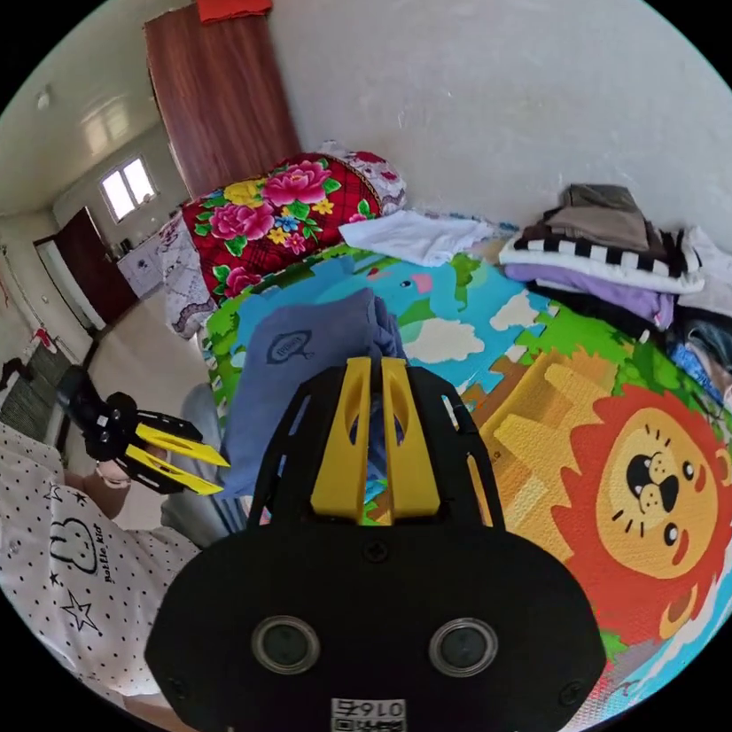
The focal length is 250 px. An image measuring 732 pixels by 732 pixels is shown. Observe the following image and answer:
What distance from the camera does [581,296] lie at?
346 mm

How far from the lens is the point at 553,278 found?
14.94 inches

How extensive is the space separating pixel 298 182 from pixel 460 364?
0.854 m

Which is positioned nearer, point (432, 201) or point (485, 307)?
point (485, 307)

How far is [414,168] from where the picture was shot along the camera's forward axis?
76.9 centimetres

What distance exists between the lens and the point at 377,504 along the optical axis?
0.248 meters

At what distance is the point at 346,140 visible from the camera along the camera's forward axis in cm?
87.6

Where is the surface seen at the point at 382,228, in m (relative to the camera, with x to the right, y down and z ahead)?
(0.052, -0.463, 0.764)

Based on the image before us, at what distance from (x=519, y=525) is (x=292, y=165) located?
3.964 feet

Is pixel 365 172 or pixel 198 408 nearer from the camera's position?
pixel 198 408

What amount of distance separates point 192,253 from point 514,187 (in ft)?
3.307

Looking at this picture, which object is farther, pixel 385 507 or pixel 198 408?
pixel 198 408

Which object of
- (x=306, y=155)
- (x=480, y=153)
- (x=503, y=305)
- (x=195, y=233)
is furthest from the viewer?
(x=306, y=155)

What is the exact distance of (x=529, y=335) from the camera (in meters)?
0.359

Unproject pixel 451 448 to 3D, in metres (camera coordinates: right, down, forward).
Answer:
(0.026, 0.026, 0.072)

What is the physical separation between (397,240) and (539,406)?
57.4 cm

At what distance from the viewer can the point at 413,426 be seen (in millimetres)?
81

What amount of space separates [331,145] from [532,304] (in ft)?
3.566

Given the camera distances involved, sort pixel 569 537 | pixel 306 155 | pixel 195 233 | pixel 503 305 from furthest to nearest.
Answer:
1. pixel 306 155
2. pixel 195 233
3. pixel 503 305
4. pixel 569 537

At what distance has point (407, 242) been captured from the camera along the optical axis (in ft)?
2.075

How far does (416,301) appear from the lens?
19.01 inches

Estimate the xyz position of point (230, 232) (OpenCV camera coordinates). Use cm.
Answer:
(-42.6, -41.1, 65.0)

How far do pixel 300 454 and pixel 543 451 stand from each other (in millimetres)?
288
